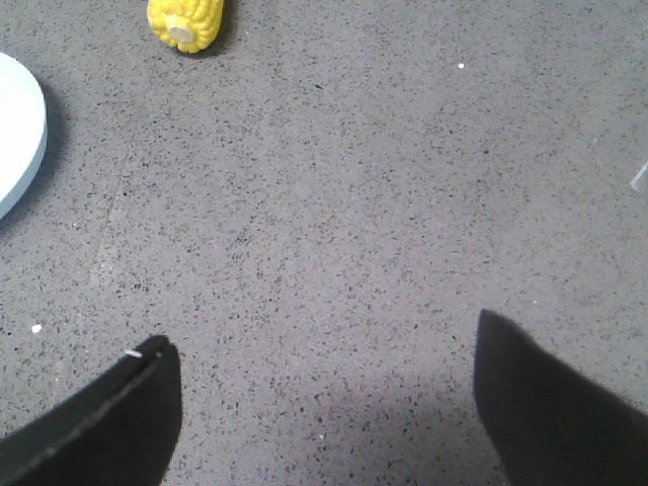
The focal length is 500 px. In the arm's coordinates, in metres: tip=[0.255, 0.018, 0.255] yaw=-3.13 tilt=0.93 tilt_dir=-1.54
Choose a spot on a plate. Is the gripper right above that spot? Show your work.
Plate: at (23, 122)
Going straight down, the gripper lands at: (344, 463)
Gap right in the image ≈ -0.208 m
Gap up in the image ≈ 0.212 m
Image right, in the arm's axes = (cos(yaw), sin(yaw)) = (cos(-3.13), sin(-3.13)) = (-1.000, -0.012)
Image up, in the arm's axes = (-sin(yaw), cos(yaw)) = (0.012, -1.000)
Move = gap right × image right + gap up × image up = -0.208 × (-1.000, -0.012) + 0.212 × (0.012, -1.000) = (0.211, -0.210) m
New position = tip + move = (0.255, 0.018) + (0.211, -0.210) = (0.466, -0.192) m
Distance to move = √(0.211² + (-0.210)²) = 0.298 m
Lined up (within 0.02 m)? 0.298 ≥ 0.02, so no
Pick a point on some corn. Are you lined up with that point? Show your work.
Corn: at (187, 24)
Going straight down, the gripper lands at: (344, 463)
Gap right in the image ≈ -0.098 m
Gap up in the image ≈ 0.277 m
Image right, in the arm's axes = (cos(yaw), sin(yaw)) = (cos(-3.13), sin(-3.13)) = (-1.000, -0.012)
Image up, in the arm's axes = (-sin(yaw), cos(yaw)) = (0.012, -1.000)
Move = gap right × image right + gap up × image up = -0.098 × (-1.000, -0.012) + 0.277 × (0.012, -1.000) = (0.101, -0.276) m
New position = tip + move = (0.255, 0.018) + (0.101, -0.276) = (0.356, -0.258) m
Distance to move = √(0.101² + (-0.276)²) = 0.294 m
Lined up (within 0.02 m)? 0.294 ≥ 0.02, so no
